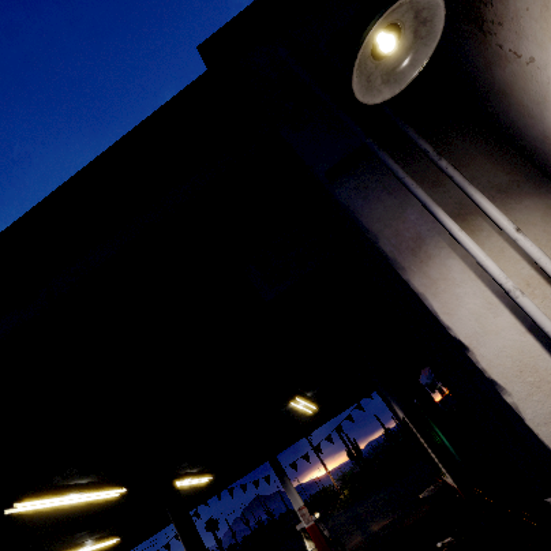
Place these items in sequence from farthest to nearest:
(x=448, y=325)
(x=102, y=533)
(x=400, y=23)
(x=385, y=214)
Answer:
(x=102, y=533)
(x=385, y=214)
(x=448, y=325)
(x=400, y=23)

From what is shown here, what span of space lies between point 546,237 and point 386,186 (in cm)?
88

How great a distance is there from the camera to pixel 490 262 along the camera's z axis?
2.26 metres

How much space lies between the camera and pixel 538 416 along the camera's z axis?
2.05 metres

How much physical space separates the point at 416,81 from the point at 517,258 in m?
1.30

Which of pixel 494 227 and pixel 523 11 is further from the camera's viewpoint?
pixel 494 227

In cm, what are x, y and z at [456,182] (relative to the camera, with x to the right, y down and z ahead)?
(96, -48, 248)

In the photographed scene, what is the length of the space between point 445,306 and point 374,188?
83 cm

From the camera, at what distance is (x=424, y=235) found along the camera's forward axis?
253cm

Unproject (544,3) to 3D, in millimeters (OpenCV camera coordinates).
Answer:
(1049, -1046, 1920)

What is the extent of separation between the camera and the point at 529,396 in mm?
2093

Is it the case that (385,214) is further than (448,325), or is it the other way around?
(385,214)

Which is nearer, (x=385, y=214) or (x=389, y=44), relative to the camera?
(x=389, y=44)

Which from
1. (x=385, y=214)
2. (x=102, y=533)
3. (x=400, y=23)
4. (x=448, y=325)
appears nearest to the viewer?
(x=400, y=23)

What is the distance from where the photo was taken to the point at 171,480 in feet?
20.3

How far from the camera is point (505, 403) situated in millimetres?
2162

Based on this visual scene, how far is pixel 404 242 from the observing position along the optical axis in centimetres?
255

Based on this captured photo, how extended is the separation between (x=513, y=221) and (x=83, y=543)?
43.7ft

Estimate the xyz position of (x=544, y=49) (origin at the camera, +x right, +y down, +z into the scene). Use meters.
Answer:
(1.13, -0.93, 2.04)

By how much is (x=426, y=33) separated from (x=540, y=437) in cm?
189

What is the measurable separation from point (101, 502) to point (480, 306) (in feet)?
31.2

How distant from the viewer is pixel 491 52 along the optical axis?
2327mm

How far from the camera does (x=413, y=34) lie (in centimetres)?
210
